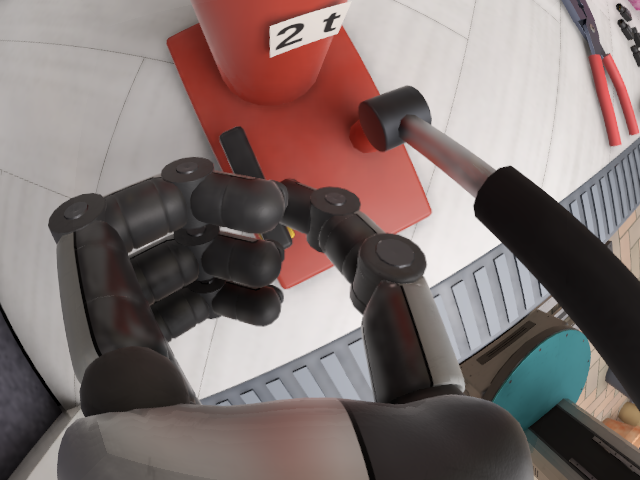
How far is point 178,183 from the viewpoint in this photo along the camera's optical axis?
0.255 ft

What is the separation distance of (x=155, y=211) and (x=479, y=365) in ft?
2.792

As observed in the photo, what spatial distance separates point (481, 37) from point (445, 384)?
288 millimetres

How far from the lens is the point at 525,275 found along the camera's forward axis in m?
0.250

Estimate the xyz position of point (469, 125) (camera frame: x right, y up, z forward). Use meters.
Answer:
(0.121, 0.093, 0.224)

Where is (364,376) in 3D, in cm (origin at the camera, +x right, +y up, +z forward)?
(3.6, -11.1, 23.8)

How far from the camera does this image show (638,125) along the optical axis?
26.3 centimetres

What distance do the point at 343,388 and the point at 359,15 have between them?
0.297 m

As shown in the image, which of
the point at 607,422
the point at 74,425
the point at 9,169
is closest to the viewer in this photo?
the point at 74,425

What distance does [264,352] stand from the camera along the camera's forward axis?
22.4 cm

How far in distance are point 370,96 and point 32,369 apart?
38.2cm

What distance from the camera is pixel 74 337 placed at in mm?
40

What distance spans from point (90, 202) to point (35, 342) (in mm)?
260

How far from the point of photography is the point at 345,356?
0.236 metres

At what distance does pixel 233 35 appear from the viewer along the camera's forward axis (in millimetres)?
98

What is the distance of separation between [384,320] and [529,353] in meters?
0.727

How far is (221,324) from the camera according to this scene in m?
0.217

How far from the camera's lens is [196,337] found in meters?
0.215

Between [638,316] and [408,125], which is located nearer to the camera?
[638,316]

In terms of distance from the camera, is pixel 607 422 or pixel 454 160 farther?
pixel 607 422

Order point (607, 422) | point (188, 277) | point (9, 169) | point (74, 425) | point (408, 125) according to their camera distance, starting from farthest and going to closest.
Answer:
point (607, 422) → point (9, 169) → point (408, 125) → point (188, 277) → point (74, 425)

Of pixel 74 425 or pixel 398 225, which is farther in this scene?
pixel 398 225

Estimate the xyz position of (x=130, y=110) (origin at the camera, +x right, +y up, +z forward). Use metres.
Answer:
(-0.137, 0.094, 0.186)
